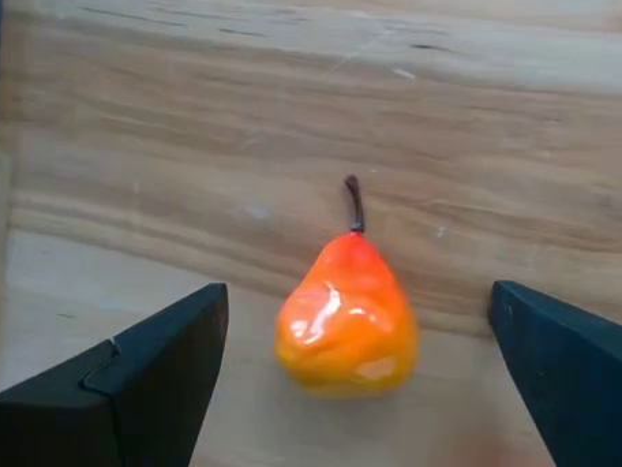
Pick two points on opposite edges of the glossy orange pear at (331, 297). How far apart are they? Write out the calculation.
Physical size ≈ 2.9 cm
Opposite edges: (276, 321), (393, 271)
Apparent size = √((393 − 276)² + (321 − 271)²) = 127 px
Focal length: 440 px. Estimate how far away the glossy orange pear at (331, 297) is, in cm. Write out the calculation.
Distance from the camera = focal length × physical size / apparent size = 440 × 2.9 / 127 = 10.0 cm
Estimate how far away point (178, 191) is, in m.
0.12
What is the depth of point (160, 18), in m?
0.12
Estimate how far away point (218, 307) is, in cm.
9.6
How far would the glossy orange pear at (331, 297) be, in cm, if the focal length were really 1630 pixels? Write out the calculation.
Distance from the camera = focal length × physical size / apparent size = 1630 × 2.9 / 127 = 37.2 cm
